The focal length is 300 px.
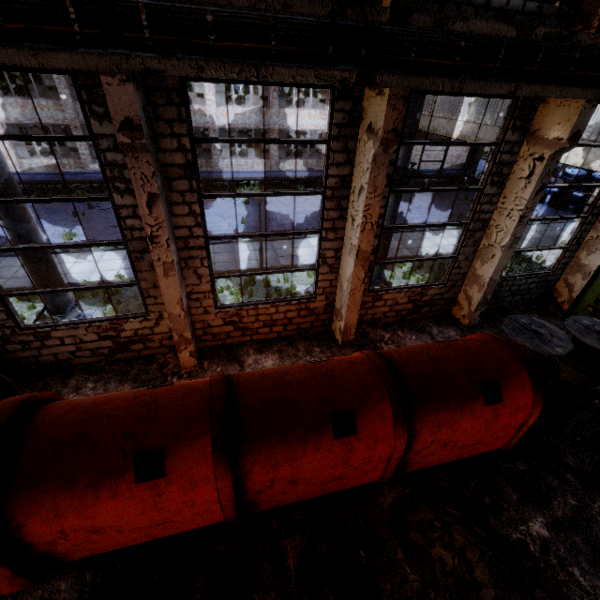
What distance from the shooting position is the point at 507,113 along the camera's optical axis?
716 centimetres

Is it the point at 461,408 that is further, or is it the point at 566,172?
the point at 566,172

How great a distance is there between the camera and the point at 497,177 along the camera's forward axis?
26.1ft

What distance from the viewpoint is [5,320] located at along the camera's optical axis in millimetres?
6906

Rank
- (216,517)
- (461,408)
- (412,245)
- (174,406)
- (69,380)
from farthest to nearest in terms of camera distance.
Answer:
(412,245) → (69,380) → (461,408) → (216,517) → (174,406)

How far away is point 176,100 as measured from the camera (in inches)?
212

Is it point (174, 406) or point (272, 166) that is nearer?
point (174, 406)

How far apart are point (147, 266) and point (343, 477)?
6126mm

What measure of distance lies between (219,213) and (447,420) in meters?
17.6

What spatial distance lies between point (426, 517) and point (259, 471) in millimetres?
3307

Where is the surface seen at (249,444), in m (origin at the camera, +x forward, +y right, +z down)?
(4.66, -0.78, 2.25)

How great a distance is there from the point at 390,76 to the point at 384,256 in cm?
537

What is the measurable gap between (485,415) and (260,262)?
9.59 m

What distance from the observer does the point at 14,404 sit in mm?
4590

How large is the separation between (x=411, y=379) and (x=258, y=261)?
33.4ft

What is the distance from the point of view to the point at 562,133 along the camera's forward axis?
670 cm

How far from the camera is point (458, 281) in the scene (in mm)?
9859

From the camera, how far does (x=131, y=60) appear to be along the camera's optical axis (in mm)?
4223

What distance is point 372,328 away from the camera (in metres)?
9.77

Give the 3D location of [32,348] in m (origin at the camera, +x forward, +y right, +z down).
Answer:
(7.48, -6.67, 1.20)

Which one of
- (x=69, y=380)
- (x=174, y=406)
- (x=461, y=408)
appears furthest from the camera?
(x=69, y=380)

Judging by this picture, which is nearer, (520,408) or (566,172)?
(520,408)

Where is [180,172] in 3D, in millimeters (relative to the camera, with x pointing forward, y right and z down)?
(6047, -2409, -2579)
